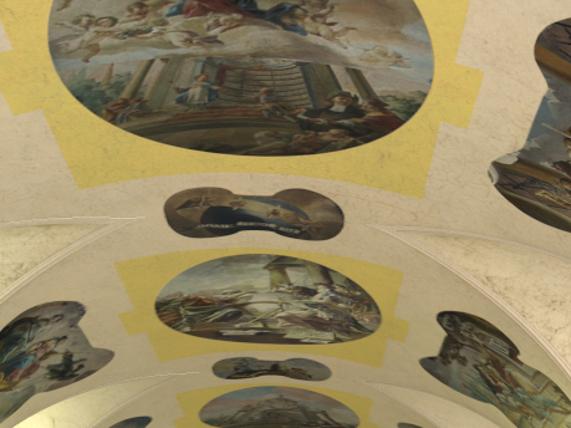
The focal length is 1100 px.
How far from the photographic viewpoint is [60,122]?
12.3m

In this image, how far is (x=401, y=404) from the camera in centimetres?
2270

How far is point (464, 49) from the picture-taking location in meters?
10.5

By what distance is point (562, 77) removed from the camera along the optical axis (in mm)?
10222

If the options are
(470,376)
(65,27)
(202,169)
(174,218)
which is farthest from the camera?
(470,376)

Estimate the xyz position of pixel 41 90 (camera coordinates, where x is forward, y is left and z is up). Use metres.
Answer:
(11.63, 2.50, 1.25)

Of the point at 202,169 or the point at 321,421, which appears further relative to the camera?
the point at 321,421

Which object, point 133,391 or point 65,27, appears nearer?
point 65,27

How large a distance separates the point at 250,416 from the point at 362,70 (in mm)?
16198

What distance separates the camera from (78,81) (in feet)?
38.2

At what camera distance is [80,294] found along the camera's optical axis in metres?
16.8

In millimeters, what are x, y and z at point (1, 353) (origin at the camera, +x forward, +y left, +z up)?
(17292, 4428, -2193)

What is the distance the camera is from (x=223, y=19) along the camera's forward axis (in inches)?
425

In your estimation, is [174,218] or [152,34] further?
[174,218]

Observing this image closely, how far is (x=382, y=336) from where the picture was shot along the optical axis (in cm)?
1907

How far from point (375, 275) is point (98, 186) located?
15.4ft

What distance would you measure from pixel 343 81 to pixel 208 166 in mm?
2724

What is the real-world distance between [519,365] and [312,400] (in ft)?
27.2

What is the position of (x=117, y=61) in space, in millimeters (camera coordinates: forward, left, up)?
(11402, 1684, 1517)

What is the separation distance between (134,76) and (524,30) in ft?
13.4

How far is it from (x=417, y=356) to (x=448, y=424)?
3.92m

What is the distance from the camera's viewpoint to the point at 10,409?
63.4ft

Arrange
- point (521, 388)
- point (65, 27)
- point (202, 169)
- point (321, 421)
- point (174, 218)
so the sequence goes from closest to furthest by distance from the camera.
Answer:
point (65, 27), point (202, 169), point (174, 218), point (521, 388), point (321, 421)
